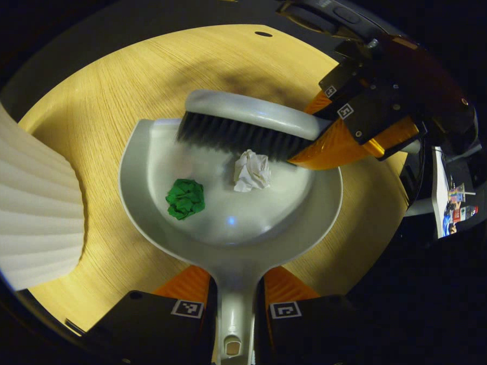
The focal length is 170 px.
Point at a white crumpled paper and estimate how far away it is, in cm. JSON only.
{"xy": [252, 171], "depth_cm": 15.8}
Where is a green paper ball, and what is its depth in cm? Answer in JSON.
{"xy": [185, 199], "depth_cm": 14.9}
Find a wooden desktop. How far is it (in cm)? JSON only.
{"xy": [114, 93], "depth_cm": 18.8}
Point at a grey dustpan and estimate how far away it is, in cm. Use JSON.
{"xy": [321, 206], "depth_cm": 15.1}
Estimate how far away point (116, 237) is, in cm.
16.4
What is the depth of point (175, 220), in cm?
15.3
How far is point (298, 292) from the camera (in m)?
0.082
